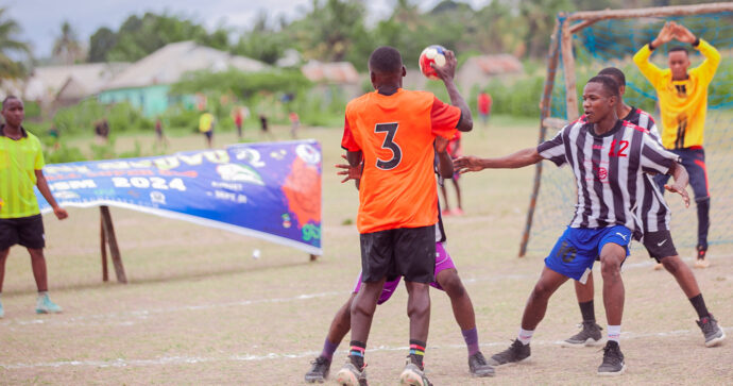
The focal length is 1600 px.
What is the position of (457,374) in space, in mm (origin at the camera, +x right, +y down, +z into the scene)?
(587, 1174, 10320)

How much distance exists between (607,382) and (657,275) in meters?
7.06

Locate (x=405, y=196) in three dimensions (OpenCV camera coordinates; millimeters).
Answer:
(229, 19, 9437)

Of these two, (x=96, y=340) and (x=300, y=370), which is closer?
(x=300, y=370)

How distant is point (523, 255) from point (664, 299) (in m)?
5.41

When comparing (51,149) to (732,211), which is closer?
(732,211)

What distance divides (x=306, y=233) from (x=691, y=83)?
652 centimetres

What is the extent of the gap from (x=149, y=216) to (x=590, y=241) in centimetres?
2305

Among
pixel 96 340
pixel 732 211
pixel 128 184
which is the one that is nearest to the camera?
pixel 96 340

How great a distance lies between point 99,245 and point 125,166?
228 inches

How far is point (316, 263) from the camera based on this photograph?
21.0m

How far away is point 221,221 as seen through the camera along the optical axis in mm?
19953

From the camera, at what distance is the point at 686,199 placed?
984 cm

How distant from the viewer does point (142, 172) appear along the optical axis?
19953mm

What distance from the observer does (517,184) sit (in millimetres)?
37562

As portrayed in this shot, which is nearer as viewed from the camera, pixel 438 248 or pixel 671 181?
pixel 438 248

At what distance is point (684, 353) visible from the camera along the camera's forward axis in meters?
10.8

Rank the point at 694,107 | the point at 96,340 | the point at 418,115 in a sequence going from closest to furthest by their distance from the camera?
the point at 418,115
the point at 96,340
the point at 694,107

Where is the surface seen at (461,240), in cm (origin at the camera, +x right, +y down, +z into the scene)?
(136, 68, 2281)

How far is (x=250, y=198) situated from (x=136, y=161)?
61.1 inches

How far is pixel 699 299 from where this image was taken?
11.3m

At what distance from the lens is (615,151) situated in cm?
1040

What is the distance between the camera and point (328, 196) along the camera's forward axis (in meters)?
37.1
